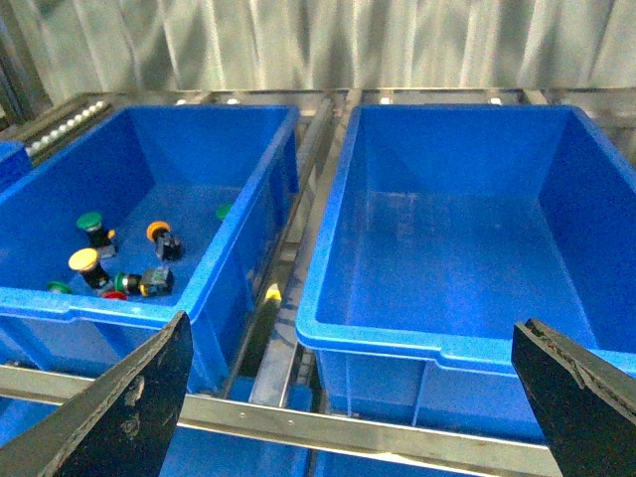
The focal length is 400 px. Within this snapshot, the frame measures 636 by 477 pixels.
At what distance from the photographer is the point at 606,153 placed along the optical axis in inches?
20.28

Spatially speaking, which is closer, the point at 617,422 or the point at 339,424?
the point at 617,422

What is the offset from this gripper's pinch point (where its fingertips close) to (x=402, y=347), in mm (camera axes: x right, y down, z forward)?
(58, 59, 209)

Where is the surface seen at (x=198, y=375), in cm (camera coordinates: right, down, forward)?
(-12.7, 14.0, 41.8)

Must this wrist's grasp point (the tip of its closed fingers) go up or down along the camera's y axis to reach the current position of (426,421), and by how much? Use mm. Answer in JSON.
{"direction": "down", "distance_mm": 162}

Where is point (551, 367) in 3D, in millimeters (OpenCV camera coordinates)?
(50, 27, 85)

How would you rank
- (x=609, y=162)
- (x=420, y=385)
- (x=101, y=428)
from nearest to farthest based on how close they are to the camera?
(x=101, y=428) < (x=420, y=385) < (x=609, y=162)

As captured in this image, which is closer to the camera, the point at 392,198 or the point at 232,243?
the point at 232,243

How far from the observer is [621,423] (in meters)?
0.069

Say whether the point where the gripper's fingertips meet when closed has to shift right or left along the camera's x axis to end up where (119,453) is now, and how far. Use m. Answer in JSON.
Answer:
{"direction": "left", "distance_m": 0.044}

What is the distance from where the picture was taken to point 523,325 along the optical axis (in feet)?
0.316

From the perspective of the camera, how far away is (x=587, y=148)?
1.842ft

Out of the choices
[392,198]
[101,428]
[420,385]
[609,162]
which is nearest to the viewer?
[101,428]

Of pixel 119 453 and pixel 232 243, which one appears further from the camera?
pixel 232 243

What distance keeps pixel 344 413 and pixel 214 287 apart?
191mm

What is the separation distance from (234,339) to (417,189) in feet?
1.490

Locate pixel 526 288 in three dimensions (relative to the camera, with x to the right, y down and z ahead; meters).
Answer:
(0.294, 0.064, 0.557)

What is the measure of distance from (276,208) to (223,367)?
270mm

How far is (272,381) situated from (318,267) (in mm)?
148

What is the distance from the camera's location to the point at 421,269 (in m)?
0.600

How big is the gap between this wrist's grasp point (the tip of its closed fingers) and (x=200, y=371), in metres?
0.353

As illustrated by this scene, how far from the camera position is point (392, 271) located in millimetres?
602

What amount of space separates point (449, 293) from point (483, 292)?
47 millimetres

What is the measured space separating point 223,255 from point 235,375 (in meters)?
0.146

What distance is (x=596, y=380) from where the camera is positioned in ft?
0.242

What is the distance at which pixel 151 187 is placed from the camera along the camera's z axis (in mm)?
823

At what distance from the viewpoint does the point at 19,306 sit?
36.5 cm
